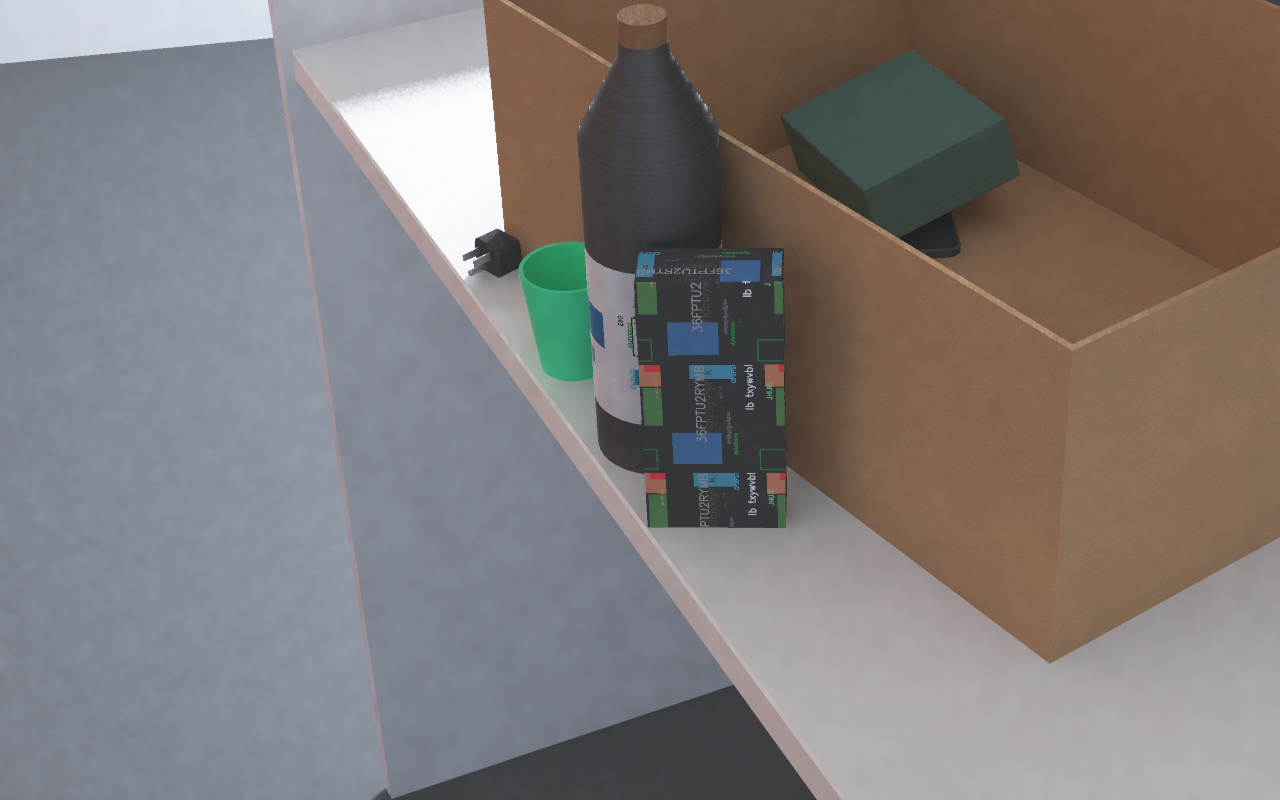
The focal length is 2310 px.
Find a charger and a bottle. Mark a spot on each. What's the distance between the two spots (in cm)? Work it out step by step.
Charger: pixel (495, 253), depth ≈ 172.5 cm
Bottle: pixel (639, 205), depth ≈ 140.9 cm
Difference in the image plane ≈ 10.8 cm
Depth difference = 172.5 − 140.9 = 31.6 cm
Distance = √(difference in the image plane² + depth difference²) = √(10.8² + 31.6²) = 33.4 cm
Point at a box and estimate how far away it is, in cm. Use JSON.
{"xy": [901, 144], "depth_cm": 172.8}
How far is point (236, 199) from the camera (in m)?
3.763
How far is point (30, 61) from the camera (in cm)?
422.6
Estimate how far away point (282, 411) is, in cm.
325.2
